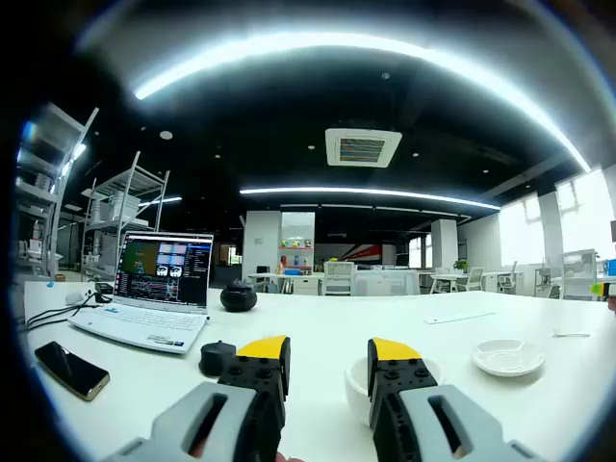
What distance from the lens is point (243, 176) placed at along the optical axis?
3.457m

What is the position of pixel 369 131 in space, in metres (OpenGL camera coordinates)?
(0.525, 1.356, -2.071)

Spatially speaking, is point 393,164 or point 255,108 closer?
point 255,108

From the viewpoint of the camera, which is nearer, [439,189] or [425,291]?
[439,189]

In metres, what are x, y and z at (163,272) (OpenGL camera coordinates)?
(-0.465, -0.074, -0.447)

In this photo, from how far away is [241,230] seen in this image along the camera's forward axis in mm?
5340

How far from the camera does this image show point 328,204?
512.6cm

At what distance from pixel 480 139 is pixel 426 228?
4.052 metres

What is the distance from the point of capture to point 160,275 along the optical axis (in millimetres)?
440

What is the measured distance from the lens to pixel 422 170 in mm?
3073

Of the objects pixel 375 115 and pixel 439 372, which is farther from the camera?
pixel 375 115

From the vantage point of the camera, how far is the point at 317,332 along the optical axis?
483 millimetres

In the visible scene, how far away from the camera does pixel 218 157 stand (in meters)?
2.732

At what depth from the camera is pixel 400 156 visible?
2750 millimetres

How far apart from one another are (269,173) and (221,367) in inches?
142.57

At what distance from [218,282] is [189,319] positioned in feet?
16.102

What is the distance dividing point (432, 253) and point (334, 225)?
319.1 centimetres
